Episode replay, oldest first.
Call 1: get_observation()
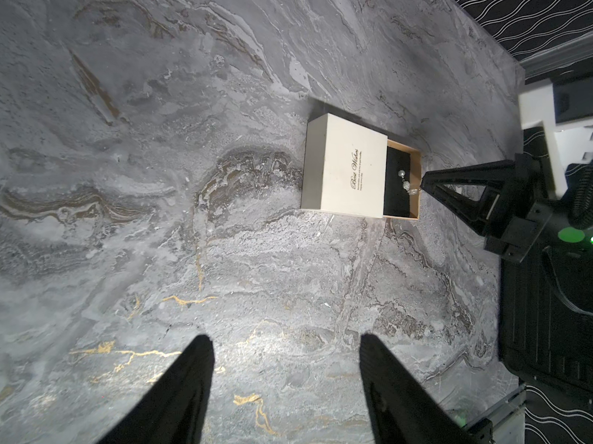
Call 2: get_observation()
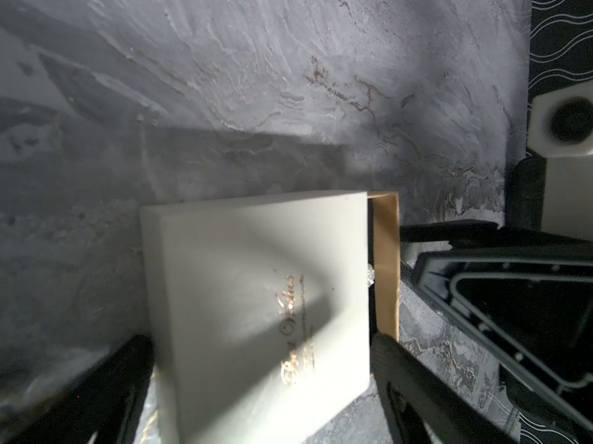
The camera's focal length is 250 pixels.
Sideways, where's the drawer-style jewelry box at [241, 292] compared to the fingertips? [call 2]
Left by 0.008 meters

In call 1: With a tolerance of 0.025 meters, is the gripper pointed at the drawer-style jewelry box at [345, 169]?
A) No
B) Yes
A) No

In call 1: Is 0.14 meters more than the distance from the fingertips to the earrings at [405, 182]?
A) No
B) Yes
A) No

